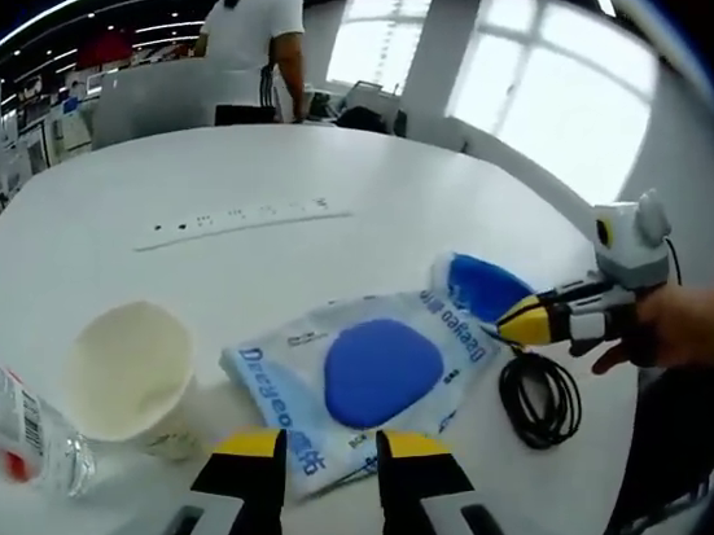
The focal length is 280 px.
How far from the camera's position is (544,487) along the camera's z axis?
14.0cm

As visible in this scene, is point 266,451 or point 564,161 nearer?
point 266,451

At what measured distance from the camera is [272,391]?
15.4 centimetres

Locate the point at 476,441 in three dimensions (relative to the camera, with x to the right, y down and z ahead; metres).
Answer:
(0.098, 0.135, 0.172)

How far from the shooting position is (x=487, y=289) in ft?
0.970

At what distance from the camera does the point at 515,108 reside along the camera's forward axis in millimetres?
1780

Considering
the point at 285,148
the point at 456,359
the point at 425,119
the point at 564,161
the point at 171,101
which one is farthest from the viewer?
the point at 425,119

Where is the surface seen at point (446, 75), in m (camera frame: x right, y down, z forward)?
(0.882, -1.918, 2.125)

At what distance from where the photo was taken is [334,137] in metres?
0.692

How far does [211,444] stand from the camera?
0.431 ft

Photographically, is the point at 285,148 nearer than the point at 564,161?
Yes

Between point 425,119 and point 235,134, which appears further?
point 425,119

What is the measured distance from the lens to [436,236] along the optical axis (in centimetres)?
39.3

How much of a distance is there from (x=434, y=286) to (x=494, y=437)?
160 mm

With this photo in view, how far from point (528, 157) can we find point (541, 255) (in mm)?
1922

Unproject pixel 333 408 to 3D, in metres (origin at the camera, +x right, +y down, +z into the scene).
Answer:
(-0.015, 0.091, 0.161)

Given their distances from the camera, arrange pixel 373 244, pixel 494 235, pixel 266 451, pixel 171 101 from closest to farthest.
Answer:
pixel 266 451
pixel 373 244
pixel 494 235
pixel 171 101

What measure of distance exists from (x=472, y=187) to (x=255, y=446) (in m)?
0.729

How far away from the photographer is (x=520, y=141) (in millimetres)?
1849

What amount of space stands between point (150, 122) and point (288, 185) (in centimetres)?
72.4

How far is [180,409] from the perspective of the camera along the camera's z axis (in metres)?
0.094

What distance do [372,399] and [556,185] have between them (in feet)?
7.344

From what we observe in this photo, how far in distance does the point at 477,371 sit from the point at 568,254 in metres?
0.579
